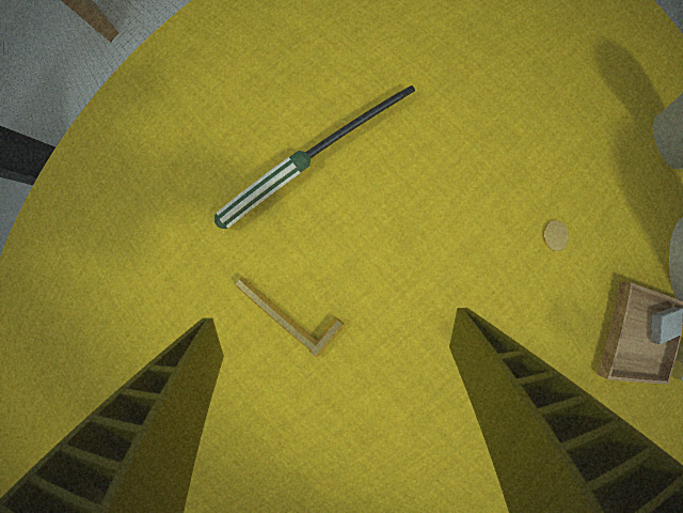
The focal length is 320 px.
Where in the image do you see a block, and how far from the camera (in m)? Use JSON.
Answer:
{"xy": [666, 325], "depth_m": 0.151}

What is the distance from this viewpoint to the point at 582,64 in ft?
0.582

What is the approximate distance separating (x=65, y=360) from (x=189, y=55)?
294 mm

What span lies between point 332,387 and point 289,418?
37 mm

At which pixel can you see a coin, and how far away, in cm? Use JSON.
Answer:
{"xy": [555, 235], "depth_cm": 17.5}

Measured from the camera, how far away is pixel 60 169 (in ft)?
0.694

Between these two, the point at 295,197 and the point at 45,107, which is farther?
the point at 45,107

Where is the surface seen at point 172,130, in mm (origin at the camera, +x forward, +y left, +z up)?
(201, 126, 94)

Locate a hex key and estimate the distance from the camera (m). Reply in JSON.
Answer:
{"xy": [289, 324], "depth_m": 0.183}

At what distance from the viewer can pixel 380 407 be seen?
18.3 cm

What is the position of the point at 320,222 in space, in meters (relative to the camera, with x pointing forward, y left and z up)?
(0.190, 0.013, 0.020)

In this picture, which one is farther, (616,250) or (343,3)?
(343,3)

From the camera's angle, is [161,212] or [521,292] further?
[161,212]

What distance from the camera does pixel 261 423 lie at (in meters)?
0.189

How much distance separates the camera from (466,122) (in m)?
0.184

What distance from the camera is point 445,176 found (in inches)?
7.27

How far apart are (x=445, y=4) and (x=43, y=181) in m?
0.408

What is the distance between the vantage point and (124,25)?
109.4 centimetres

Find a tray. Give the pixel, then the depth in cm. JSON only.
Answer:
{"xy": [638, 338], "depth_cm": 16.5}

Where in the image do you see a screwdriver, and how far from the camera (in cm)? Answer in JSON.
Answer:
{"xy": [292, 168], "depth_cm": 18.0}

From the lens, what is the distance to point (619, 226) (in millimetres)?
173

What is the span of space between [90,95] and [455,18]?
173.6cm
